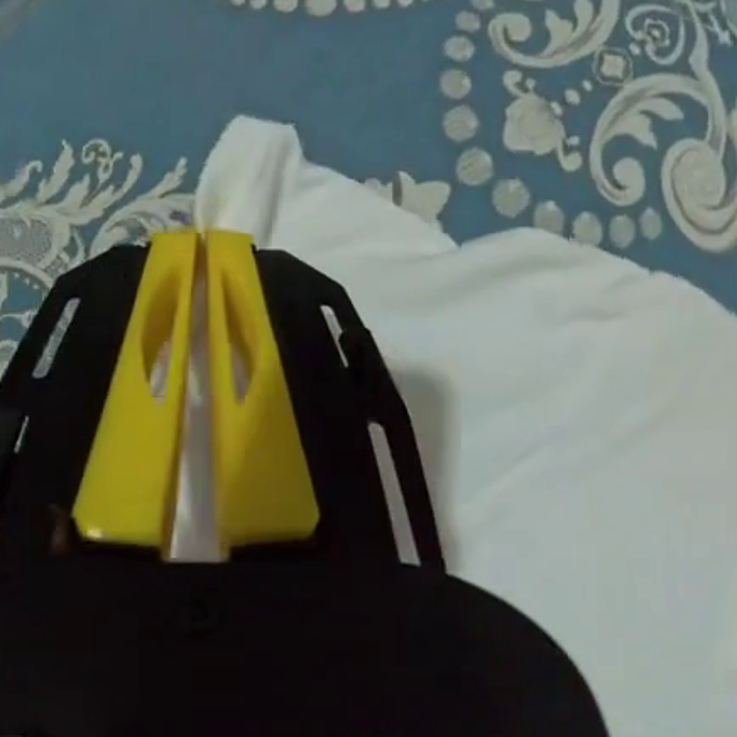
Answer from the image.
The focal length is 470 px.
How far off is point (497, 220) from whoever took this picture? 0.252 metres
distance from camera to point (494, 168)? 0.253 metres
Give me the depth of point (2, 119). 0.215 metres
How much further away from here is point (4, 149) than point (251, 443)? 0.143 metres
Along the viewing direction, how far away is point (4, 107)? 0.215 metres
